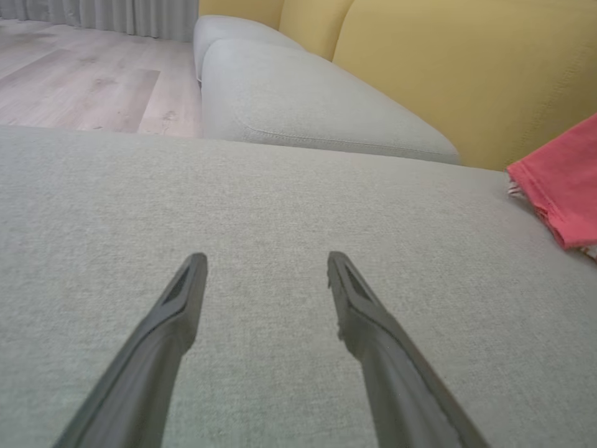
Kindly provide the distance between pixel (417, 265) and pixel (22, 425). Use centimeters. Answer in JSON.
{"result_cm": 25.8}
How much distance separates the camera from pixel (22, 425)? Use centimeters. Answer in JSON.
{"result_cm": 10.8}
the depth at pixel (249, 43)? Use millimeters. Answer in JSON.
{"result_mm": 1227}
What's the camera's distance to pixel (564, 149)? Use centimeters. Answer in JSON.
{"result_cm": 37.5}
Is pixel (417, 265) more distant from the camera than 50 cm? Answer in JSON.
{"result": false}
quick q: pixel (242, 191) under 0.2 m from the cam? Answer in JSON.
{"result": false}
